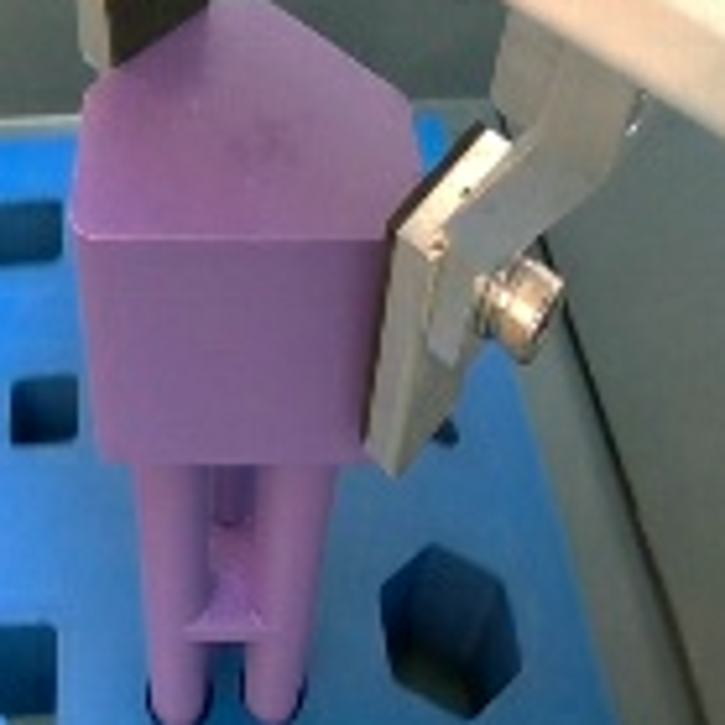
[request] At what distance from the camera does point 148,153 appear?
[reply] Its depth is about 0.124 m.
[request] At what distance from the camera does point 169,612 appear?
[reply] Its depth is about 0.180 m.
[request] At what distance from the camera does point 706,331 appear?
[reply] Its depth is about 0.338 m.
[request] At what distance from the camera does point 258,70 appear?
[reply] Its depth is about 0.140 m.
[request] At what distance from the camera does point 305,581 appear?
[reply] Its depth is about 0.183 m.
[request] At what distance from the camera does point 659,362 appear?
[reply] Its depth is about 0.348 m.
